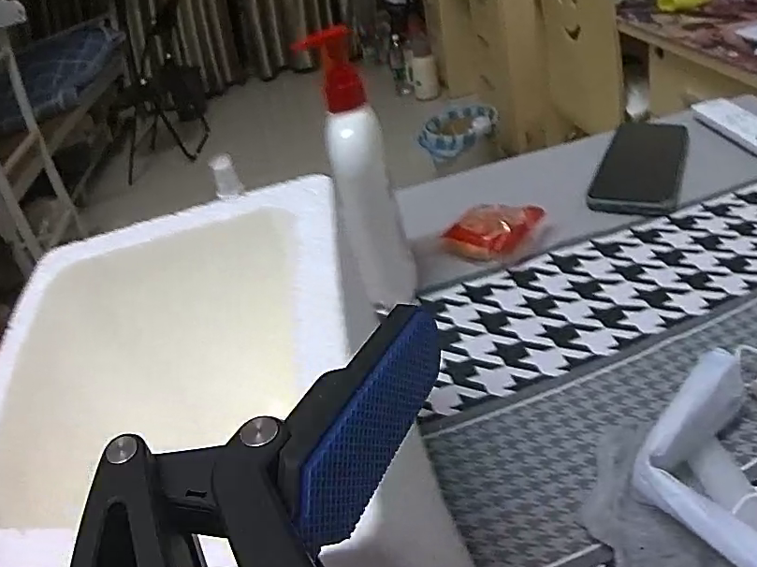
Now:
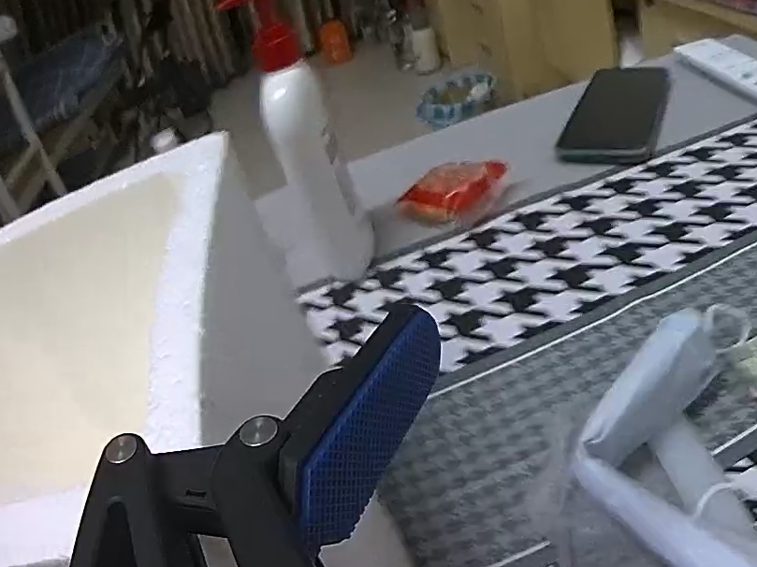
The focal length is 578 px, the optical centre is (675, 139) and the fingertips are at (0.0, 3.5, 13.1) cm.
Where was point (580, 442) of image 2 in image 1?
[643, 454]
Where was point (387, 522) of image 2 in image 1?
[451, 529]
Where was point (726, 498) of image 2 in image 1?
[756, 505]
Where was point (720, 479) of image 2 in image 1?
[749, 490]
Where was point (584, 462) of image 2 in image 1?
[650, 470]
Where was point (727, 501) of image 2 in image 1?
out of view
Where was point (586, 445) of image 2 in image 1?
[649, 457]
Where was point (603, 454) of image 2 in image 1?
[662, 464]
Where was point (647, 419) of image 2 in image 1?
[692, 438]
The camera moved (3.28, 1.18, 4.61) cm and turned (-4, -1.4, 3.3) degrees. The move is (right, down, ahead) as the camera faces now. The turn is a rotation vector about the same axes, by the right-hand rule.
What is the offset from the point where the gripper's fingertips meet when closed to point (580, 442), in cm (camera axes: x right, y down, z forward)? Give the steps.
In image 1: (643, 454)
Lens distortion: too large to triangulate
Depth by eye ≈ 18.0 cm
Right of the camera ≈ -3.3 cm
Down from the camera ≈ 10.5 cm
From the fingertips = (right, down, depth) − fingertips = (-3.3, 10.5, 18.0) − (0.0, 3.5, 13.1) = (-3.3, 7.0, 4.9) cm
If I closed now, would that point be between the fingertips? no
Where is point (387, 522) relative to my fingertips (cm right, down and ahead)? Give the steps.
In image 1: (451, 529)
Lens distortion: too large to triangulate
Depth by eye ≈ 18.1 cm
Right of the camera ≈ -12.1 cm
Down from the camera ≈ 16.1 cm
From the fingertips = (right, down, depth) − fingertips = (-12.1, 16.1, 18.1) − (0.0, 3.5, 13.1) = (-12.1, 12.6, 5.0) cm
If I closed now, would that point be between the fingertips? no
